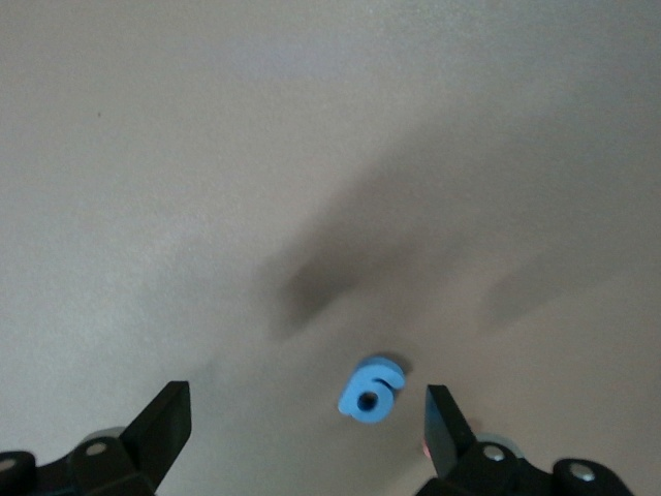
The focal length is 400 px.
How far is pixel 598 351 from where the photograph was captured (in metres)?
0.18

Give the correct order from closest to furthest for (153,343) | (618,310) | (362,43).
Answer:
(362,43) → (618,310) → (153,343)

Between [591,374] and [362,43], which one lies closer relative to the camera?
[362,43]

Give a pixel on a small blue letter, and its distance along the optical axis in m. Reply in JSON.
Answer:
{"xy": [370, 391], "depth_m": 0.190}

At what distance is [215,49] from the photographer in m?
0.16

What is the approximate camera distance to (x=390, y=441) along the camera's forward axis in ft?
0.67

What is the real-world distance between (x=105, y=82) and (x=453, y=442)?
18.8cm

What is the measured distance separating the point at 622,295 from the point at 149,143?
0.716 ft

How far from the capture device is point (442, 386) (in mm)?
146

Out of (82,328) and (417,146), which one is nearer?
(417,146)

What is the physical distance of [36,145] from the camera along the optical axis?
17.5 cm

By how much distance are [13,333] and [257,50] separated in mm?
185

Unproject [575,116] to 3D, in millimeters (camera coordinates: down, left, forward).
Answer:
(-54, -97, 158)

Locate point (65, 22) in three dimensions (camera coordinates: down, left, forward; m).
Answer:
(-0.093, 0.108, 0.161)

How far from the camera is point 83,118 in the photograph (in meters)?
0.17

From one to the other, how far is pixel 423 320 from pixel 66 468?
141 millimetres

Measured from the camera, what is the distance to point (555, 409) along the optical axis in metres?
0.19

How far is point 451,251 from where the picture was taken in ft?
0.58
